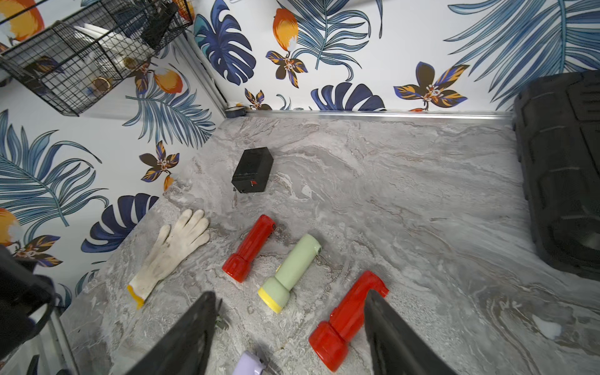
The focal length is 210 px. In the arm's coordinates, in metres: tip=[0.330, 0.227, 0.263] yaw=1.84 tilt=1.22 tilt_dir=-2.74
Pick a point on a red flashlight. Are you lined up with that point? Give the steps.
Red flashlight: at (334, 332)
Where the gripper would land if lowered vertically: (356, 358)
Offset right in the picture ≈ -0.019 m
Offset up in the picture ≈ 0.022 m
Picture right, in the arm's axes = (cos(yaw), sin(yaw)) = (cos(1.84), sin(1.84)) = (-0.266, 0.964)
Picture up, in the arm's axes = (-sin(yaw), cos(yaw)) = (-0.964, -0.266)
Move = offset right * picture right + offset up * picture up = -0.019 * (-0.266, 0.964) + 0.022 * (-0.964, -0.266) = (-0.016, -0.024) m
New position = tip + move = (0.330, 0.227) + (-0.016, -0.024) = (0.314, 0.203) m
Distance to move = sqrt((-0.016)^2 + (-0.024)^2) = 0.029 m
Lined up (within 0.02 m)? 0.029 >= 0.02, so no
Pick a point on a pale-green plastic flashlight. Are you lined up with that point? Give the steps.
Pale-green plastic flashlight: at (278, 285)
Where the gripper would land if lowered vertically: (356, 358)
Offset right in the picture ≈ -0.098 m
Offset up in the picture ≈ 0.081 m
Picture right, in the arm's axes = (cos(yaw), sin(yaw)) = (cos(1.84), sin(1.84)) = (-0.266, 0.964)
Picture up, in the arm's axes = (-sin(yaw), cos(yaw)) = (-0.964, -0.266)
Move = offset right * picture right + offset up * picture up = -0.098 * (-0.266, 0.964) + 0.081 * (-0.964, -0.266) = (-0.052, -0.116) m
New position = tip + move = (0.330, 0.227) + (-0.052, -0.116) = (0.278, 0.111) m
Distance to move = sqrt((-0.052)^2 + (-0.116)^2) = 0.127 m
Lined up (within 0.02 m)? 0.127 >= 0.02, so no
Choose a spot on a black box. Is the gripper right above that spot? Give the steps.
Black box: at (251, 176)
Where the gripper would land if lowered vertically: (356, 358)
Offset right in the picture ≈ -0.171 m
Offset up in the picture ≈ 0.308 m
Picture right, in the arm's axes = (cos(yaw), sin(yaw)) = (cos(1.84), sin(1.84)) = (-0.266, 0.964)
Picture up, in the arm's axes = (-sin(yaw), cos(yaw)) = (-0.964, -0.266)
Move = offset right * picture right + offset up * picture up = -0.171 * (-0.266, 0.964) + 0.308 * (-0.964, -0.266) = (-0.251, -0.247) m
New position = tip + move = (0.330, 0.227) + (-0.251, -0.247) = (0.079, -0.020) m
Distance to move = sqrt((-0.251)^2 + (-0.247)^2) = 0.352 m
Lined up (within 0.02 m)? 0.352 >= 0.02, so no
